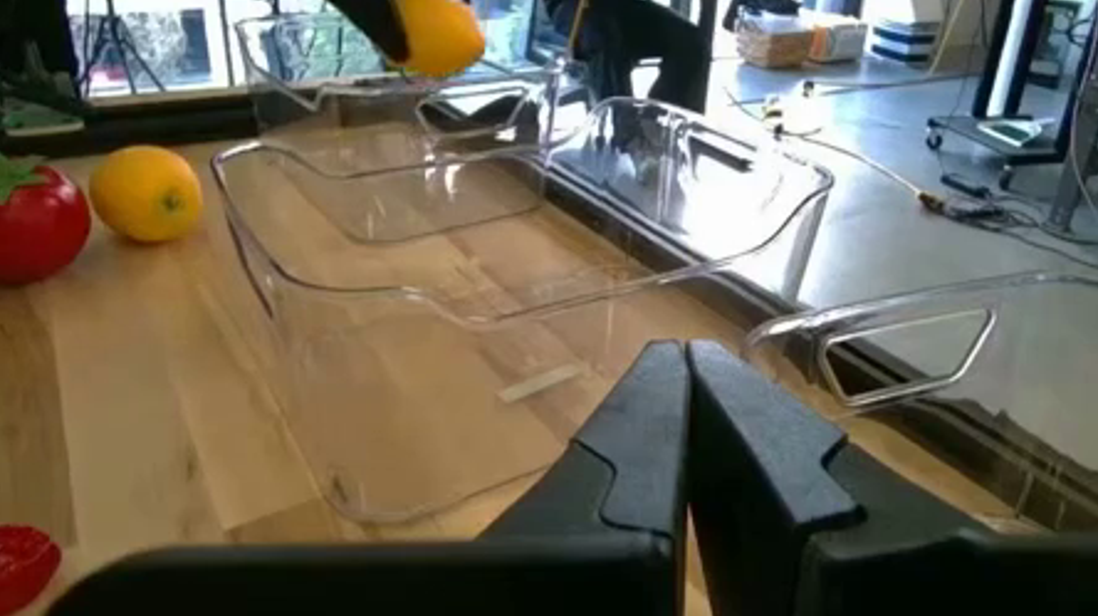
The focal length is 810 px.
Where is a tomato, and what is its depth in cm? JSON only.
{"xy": [13, 213], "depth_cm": 42.1}
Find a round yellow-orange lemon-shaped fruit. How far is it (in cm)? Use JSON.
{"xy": [144, 189], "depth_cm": 48.0}
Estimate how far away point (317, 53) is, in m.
0.730
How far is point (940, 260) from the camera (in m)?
2.774
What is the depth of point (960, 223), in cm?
309.6
